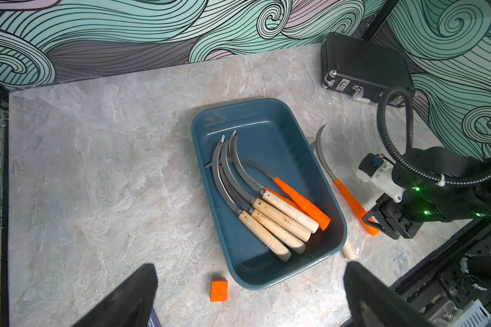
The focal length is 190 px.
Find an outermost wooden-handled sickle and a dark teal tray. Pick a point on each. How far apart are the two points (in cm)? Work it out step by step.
Outermost wooden-handled sickle: at (254, 225), depth ≈ 40.6 cm
Dark teal tray: at (273, 143), depth ≈ 50.2 cm
Offset in the image plane ≈ 17.9 cm
Depth offset = 50.2 − 40.6 = 9.6 cm
Straight-line distance = √(offset in the image plane² + depth offset²) = √(17.9² + 9.6²) = 20.3 cm
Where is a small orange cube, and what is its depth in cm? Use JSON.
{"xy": [220, 286], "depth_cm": 33.8}
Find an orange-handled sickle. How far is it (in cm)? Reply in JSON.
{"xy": [360, 211], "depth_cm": 46.0}
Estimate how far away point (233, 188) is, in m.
0.44
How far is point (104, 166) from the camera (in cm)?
40.9
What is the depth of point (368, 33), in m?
0.75
